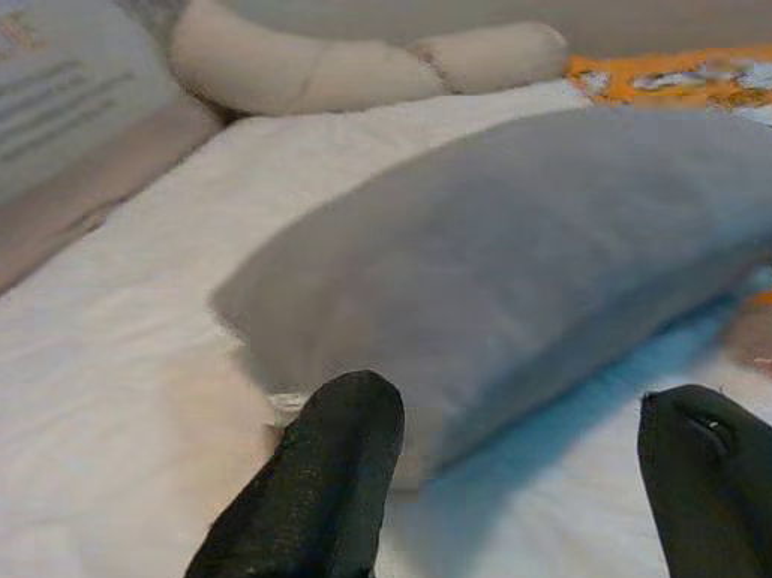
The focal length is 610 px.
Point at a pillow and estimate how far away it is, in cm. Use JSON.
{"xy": [541, 241], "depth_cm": 32.2}
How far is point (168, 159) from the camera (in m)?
0.950
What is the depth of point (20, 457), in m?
0.419
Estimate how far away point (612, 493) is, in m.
0.346
